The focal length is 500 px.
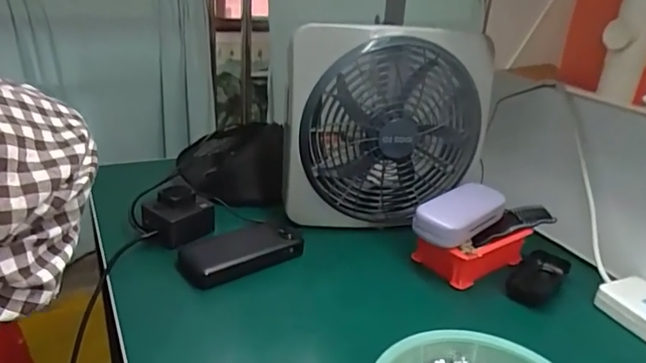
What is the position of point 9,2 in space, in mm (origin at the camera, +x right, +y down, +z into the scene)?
(-970, -554, 1540)

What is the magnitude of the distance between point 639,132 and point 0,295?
0.647 m

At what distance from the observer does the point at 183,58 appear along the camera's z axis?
1762 millimetres

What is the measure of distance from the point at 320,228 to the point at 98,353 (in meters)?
0.957

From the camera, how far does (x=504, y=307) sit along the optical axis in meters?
0.634

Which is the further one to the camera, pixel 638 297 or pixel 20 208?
pixel 638 297

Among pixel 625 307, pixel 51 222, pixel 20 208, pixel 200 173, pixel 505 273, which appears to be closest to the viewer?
pixel 20 208

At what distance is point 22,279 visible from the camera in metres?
0.229

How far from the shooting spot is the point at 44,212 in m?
0.233

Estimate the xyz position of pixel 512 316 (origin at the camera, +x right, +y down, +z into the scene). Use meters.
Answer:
(0.238, 0.170, 0.627)

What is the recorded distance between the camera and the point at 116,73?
160.7cm

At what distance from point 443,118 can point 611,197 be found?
0.242 metres

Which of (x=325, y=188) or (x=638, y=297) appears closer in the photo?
(x=638, y=297)

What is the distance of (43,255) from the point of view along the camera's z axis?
247 millimetres

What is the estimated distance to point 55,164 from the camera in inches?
9.49

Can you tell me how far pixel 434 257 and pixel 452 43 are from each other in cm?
32.0

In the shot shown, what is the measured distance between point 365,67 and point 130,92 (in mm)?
1171

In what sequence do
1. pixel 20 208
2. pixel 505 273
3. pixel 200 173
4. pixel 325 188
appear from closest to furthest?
pixel 20 208 → pixel 505 273 → pixel 325 188 → pixel 200 173

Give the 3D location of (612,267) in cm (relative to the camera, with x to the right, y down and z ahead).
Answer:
(40.5, 12.0, 69.7)

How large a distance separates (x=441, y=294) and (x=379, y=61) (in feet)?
1.067

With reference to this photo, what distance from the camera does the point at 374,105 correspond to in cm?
69.8

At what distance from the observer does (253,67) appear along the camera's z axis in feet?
6.850

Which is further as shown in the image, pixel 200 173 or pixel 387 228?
pixel 200 173
